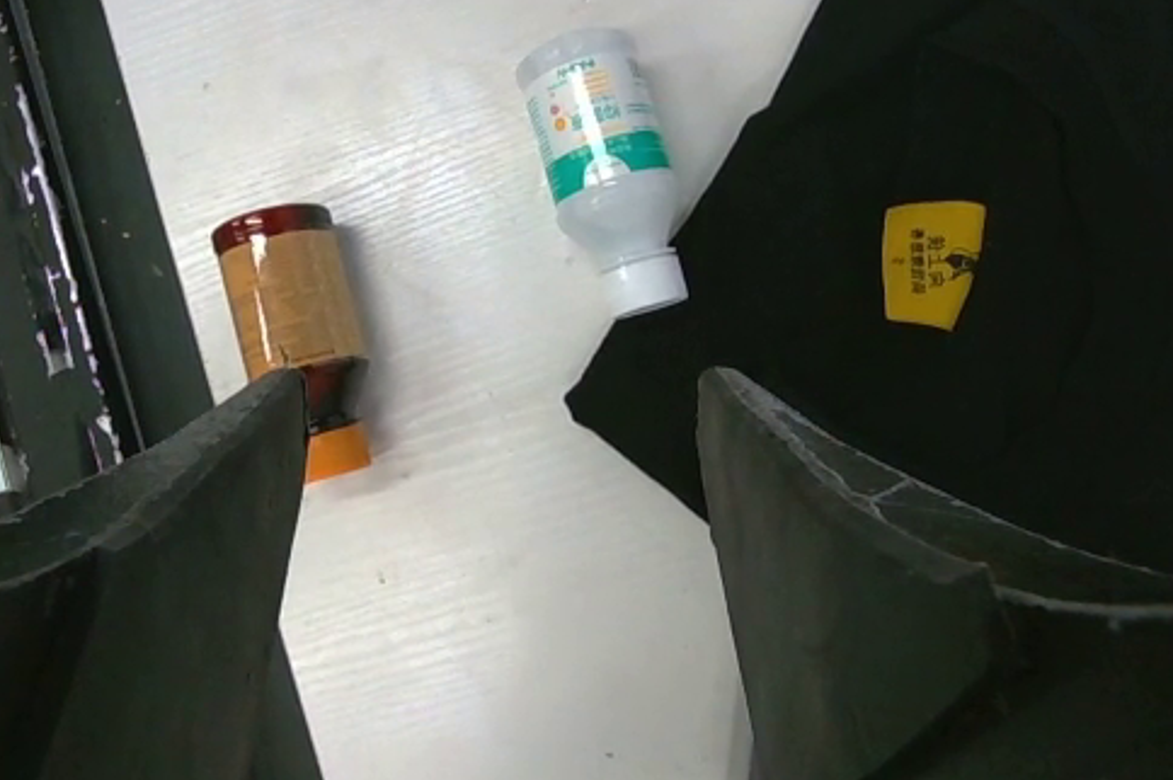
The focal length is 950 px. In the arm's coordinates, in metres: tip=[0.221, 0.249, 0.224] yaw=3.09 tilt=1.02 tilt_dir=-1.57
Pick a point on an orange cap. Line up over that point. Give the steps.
Orange cap: at (338, 451)
Where the gripper would land: (554, 397)
Gap right in the picture: about -0.075 m
Gap up in the picture: about -0.020 m
Picture right, in the arm's axes = (cos(yaw), sin(yaw)) = (cos(3.09), sin(3.09)) = (-0.999, 0.052)
Picture up, in the arm's axes = (-sin(yaw), cos(yaw)) = (-0.052, -0.999)
Move = gap right * picture right + gap up * picture up = -0.075 * (-0.999, 0.052) + (-0.020) * (-0.052, -0.999) = (0.076, 0.016) m
New position = tip + move = (0.221, 0.249) + (0.076, 0.016) = (0.297, 0.265) m
Length of the move = sqrt(0.076^2 + 0.016^2) = 0.078 m
Lined up already (within 0.02 m)? 0.078 >= 0.02, so no
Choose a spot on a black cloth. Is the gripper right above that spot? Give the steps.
Black cloth: at (1077, 76)
Where the gripper would land: (554, 397)
Gap right in the picture: about 0.182 m
Gap up in the picture: about 0.108 m
Picture right, in the arm's axes = (cos(yaw), sin(yaw)) = (cos(3.09), sin(3.09)) = (-0.999, 0.052)
Picture up, in the arm's axes = (-sin(yaw), cos(yaw)) = (-0.052, -0.999)
Move = gap right * picture right + gap up * picture up = 0.182 * (-0.999, 0.052) + 0.108 * (-0.052, -0.999) = (-0.187, -0.098) m
New position = tip + move = (0.221, 0.249) + (-0.187, -0.098) = (0.034, 0.151) m
Length of the move = sqrt((-0.187)^2 + (-0.098)^2) = 0.211 m
Lined up (within 0.02 m)? 0.211 >= 0.02, so no
